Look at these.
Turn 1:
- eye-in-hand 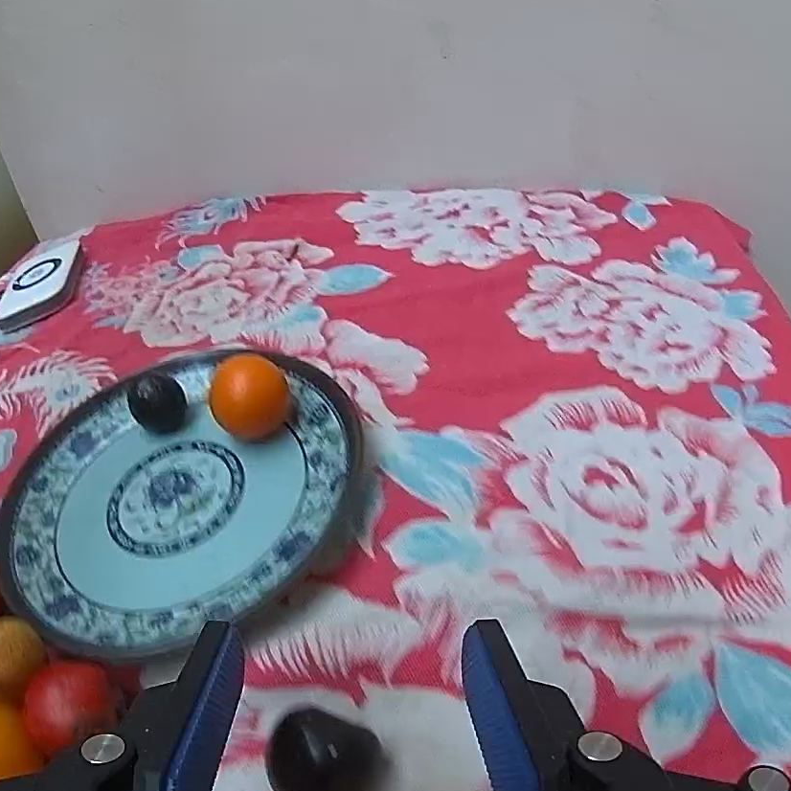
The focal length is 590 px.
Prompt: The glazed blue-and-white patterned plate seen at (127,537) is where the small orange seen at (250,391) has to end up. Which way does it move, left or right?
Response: Left.

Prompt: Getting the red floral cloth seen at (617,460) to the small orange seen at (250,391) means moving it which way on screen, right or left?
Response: Left.

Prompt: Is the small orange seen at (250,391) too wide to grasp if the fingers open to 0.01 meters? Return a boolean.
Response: True

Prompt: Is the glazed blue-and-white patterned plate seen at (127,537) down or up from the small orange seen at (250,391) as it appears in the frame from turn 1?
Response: Down.

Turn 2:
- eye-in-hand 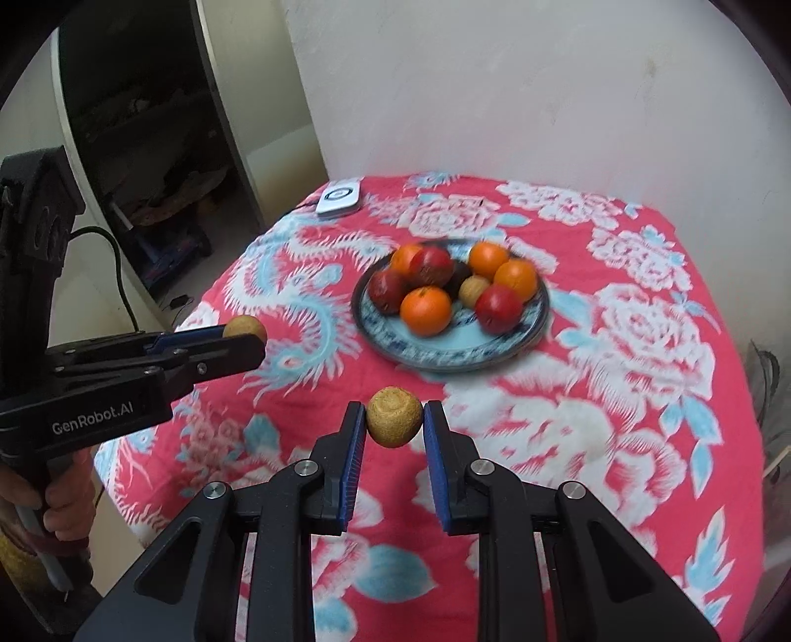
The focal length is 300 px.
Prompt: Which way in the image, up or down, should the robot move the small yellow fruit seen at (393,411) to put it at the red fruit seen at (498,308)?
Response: Up.

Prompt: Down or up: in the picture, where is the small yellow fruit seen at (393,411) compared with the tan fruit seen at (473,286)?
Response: Down.

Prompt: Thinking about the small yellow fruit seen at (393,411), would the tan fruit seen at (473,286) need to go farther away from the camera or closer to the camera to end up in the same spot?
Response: Closer.

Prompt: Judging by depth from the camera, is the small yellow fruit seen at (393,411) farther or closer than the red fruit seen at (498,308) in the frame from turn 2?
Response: Closer.

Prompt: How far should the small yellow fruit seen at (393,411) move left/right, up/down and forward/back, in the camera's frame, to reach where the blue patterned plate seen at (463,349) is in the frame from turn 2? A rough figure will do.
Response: Right 0.04 meters / up 0.02 meters / forward 0.08 meters.

